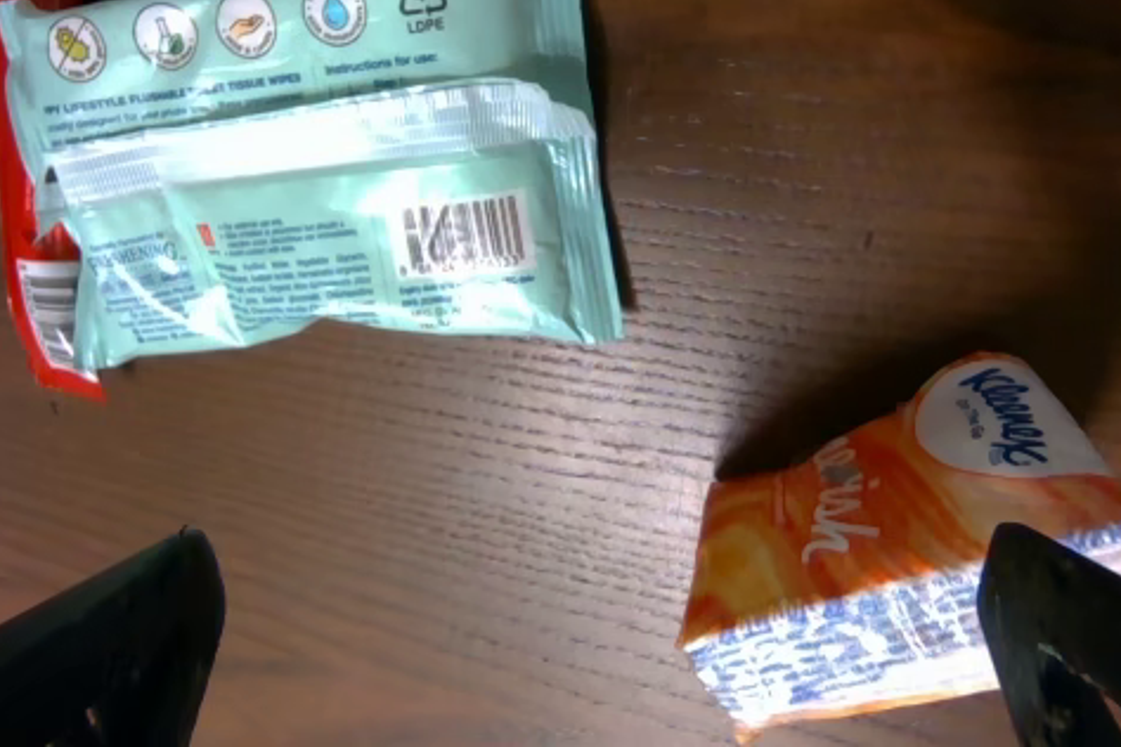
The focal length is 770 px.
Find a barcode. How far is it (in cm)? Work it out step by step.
Pixel: (459, 237)
Edges: (396, 246), (528, 229)
Size in pixels = √((528 − 396)² + (246 − 229)²) = 133 px
Real size ≈ 2.7 cm
Depth = focal length × real size / size in pixels = 770 × 2.7 / 133 = 15.6 cm
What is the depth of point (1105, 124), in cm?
13.3
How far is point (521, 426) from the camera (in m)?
0.183
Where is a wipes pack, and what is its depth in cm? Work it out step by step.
Pixel: (386, 211)
Edges: (75, 235), (602, 207)
Size in pixels = √((602 − 75)² + (235 − 207)²) = 528 px
Real size ≈ 11.5 cm
Depth = focal length × real size / size in pixels = 770 × 11.5 / 528 = 16.8 cm
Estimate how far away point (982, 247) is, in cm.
14.4
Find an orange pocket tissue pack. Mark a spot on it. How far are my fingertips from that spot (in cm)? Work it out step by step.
Where the fingertips would meet: pixel (585, 599), depth ≈ 9.5 cm
Orange pocket tissue pack: pixel (833, 632), depth ≈ 11.9 cm
Forward = object depth − fingertip depth = 11.9 − 9.5 = 2.4 cm
Right of the fingertips ≈ 3.9 cm
Down from the fingertips ≈ 1.4 cm
Distance = √(forward² + right² + down²) = √(2.4² + 3.9² + 1.4²) = 4.8 cm
